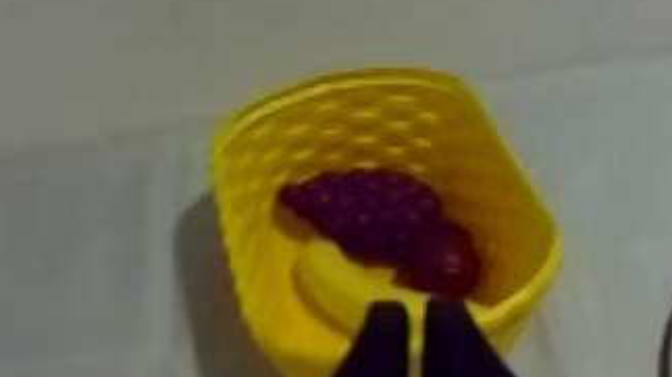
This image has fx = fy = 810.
**Question:** how far away is the spot at pixel column 204, row 271 from the camera in this shot
I need it in mm. Answer in a sentence.
**Answer:** The z-distance from the camera to the spot at pixel column 204, row 271 is 614 mm.

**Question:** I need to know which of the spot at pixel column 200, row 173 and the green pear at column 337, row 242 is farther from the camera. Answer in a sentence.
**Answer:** The camera can't see the green pear from here.

**Question:** Point to a small red fruit.
**Answer:** column 442, row 261

**Question:** Guess how far the spot at pixel column 616, row 123 is from the lens. I need it in mm. Answer in a sentence.
**Answer:** From where the picture was taken, the spot at pixel column 616, row 123 is about 665 mm away.

**Question:** Depth of the banana from the viewer (mm)? Answer in a sentence.
**Answer:** The estimated depth of the banana from the camera is 547 mm.

